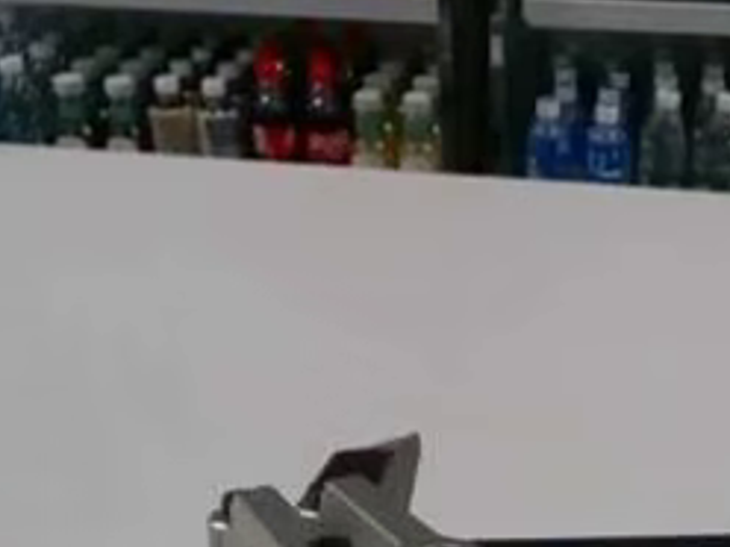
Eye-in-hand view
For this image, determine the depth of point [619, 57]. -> 1.440m.
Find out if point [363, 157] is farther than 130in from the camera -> no
